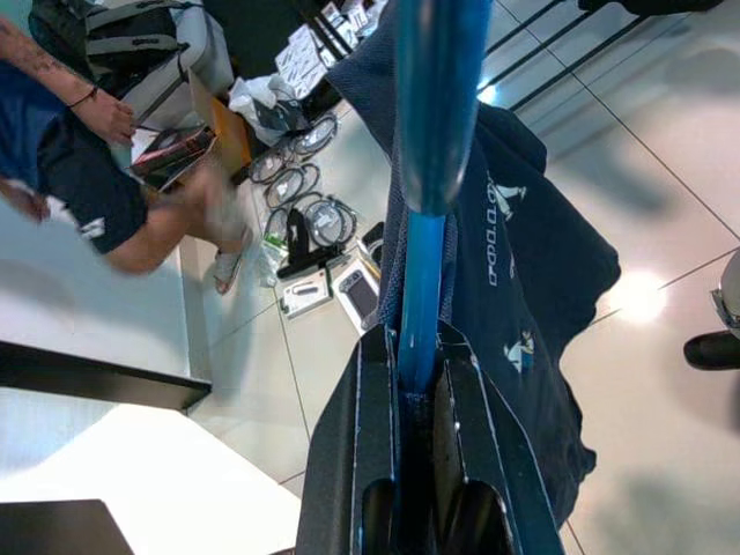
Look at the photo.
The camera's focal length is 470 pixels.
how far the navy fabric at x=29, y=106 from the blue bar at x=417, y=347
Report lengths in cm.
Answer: approximately 109.6 cm
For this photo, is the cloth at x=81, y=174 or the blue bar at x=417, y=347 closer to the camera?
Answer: the blue bar
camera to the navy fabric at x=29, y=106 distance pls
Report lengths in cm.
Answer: approximately 88.5 cm
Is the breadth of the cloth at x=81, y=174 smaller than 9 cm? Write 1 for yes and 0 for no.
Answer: 0
